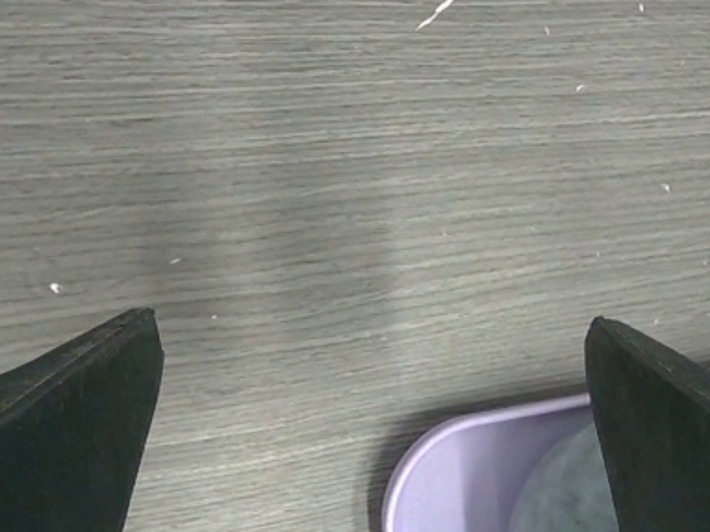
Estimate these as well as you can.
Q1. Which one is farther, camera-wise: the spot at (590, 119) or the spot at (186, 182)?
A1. The spot at (590, 119), I'd say.

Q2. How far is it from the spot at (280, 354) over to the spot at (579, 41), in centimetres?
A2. 15.9cm or so.

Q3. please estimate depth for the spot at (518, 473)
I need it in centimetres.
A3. 26.6cm.

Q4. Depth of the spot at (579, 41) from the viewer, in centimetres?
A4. 26.8cm.

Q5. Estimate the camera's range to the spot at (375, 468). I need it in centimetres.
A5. It's roughly 25.5cm from the lens.

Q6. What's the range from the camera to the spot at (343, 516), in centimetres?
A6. About 25.3cm from the camera.

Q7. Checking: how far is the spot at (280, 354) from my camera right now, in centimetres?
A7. Roughly 24.5cm from the viewpoint.

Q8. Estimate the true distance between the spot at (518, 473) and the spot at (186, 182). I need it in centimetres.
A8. roughly 15.6cm

